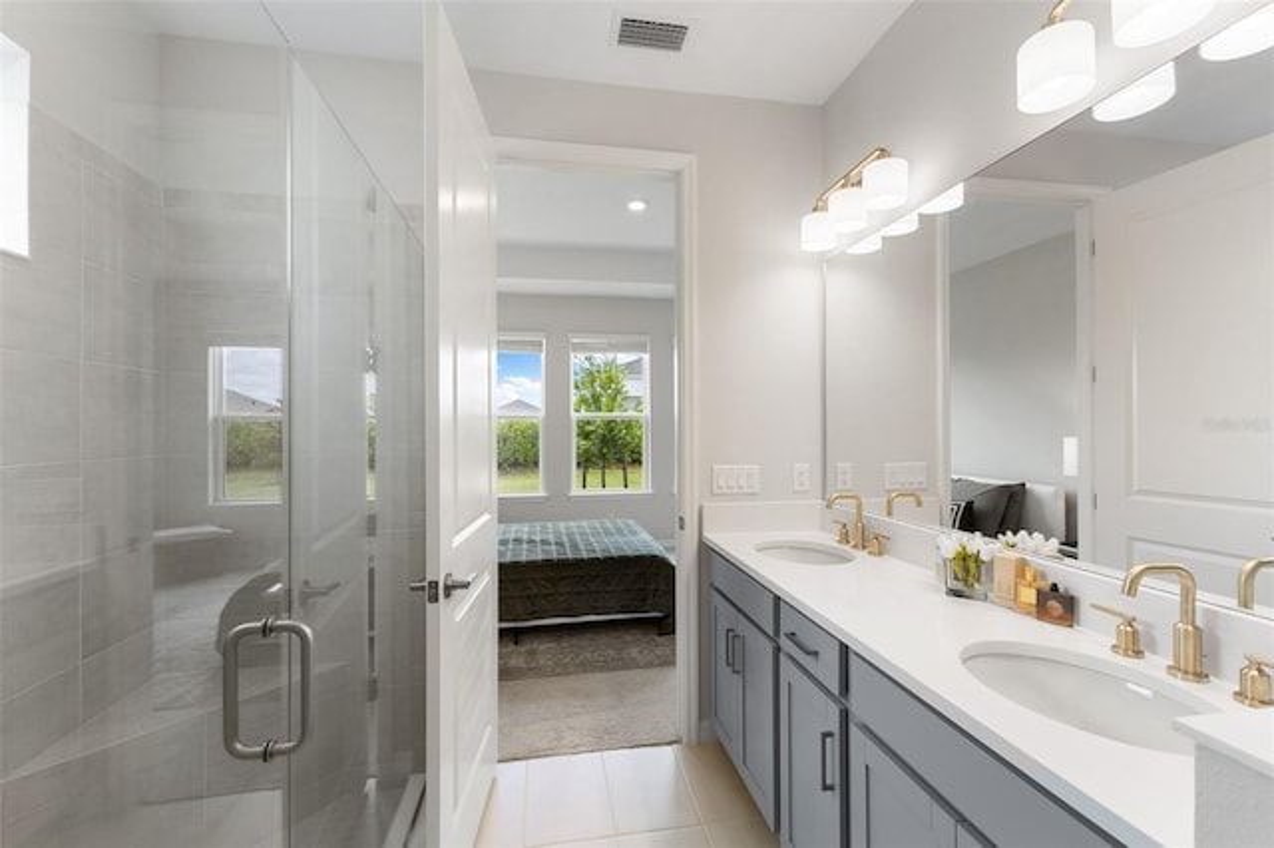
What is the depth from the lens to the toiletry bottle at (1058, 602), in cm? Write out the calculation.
Edge pixels: (1056, 583), (1056, 625)
Real span across the view: about 9.6 cm
Span in the image = 625 - 583 = 42 px
Focal length: about 560 px
Depth = focal length * real span / span in the image = 560 * 9.6 / 42 = 128.0 cm
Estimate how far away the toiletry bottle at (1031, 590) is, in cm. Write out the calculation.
Edge pixels: (1037, 568), (1021, 613)
Real span across the view: about 11.7 cm
Span in the image = sqrt((1037 - 1021)^2 + (613 - 568)^2) = 48 px
Depth = focal length * real span / span in the image = 560 * 11.7 / 48 = 136.5 cm
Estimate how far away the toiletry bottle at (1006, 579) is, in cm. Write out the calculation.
Edge pixels: (1011, 551), (1000, 605)
Real span across the view: about 14.1 cm
Span in the image = sqrt((1011 - 1000)^2 + (605 - 551)^2) = 55 px
Depth = focal length * real span / span in the image = 560 * 14.1 / 55 = 143.6 cm
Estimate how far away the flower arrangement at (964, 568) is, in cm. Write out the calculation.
Edge pixels: (968, 532), (968, 596)
Real span across the view: about 17.4 cm
Span in the image = 596 - 532 = 64 px
Depth = focal length * real span / span in the image = 560 * 17.4 / 64 = 152.2 cm
